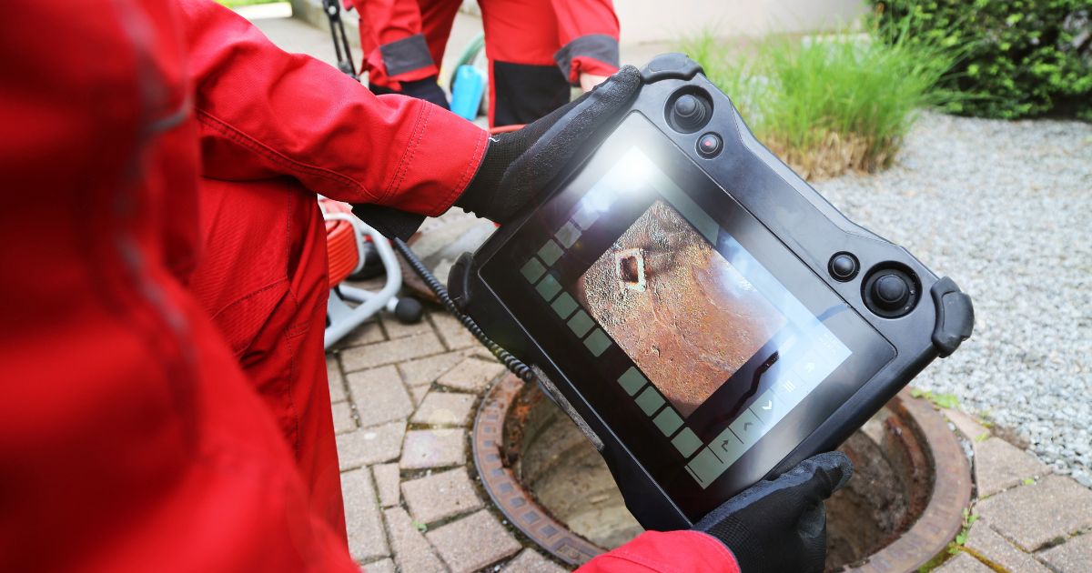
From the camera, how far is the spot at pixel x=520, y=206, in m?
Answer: about 0.706 metres
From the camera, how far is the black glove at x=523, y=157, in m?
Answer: about 0.685 metres
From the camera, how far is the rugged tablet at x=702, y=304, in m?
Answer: about 0.664 metres
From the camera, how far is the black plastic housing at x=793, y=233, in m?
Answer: about 0.650 metres
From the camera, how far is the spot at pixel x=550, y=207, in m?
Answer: about 0.700 metres
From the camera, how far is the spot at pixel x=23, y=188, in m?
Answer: about 0.315 metres
